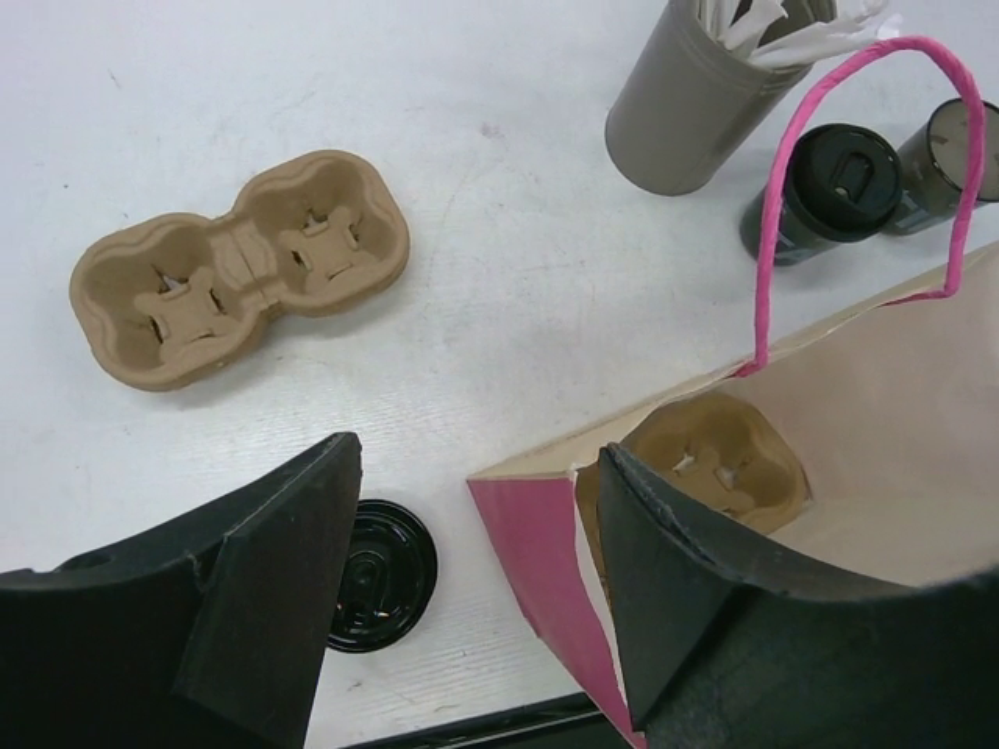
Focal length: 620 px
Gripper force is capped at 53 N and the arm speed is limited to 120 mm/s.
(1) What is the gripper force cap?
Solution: 53 N
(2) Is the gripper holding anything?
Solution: No, nothing is clearly held between its open jaws.
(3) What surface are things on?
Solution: They are on a white tabletop.
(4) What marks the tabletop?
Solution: It has faint scuffs and small dark specks.
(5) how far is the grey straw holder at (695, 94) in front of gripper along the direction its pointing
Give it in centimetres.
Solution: about 33.0 centimeters
